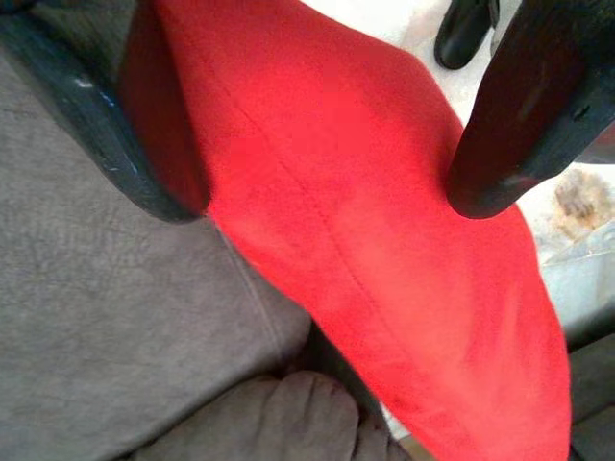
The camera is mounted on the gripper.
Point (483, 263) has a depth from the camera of twelve centimetres.
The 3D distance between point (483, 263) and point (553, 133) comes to six centimetres.
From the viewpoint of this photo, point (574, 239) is eighty-two centimetres away.
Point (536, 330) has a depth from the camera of fifteen centimetres.
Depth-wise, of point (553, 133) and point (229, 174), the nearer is point (553, 133).
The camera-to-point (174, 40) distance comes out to eight centimetres.
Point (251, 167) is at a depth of nine centimetres.
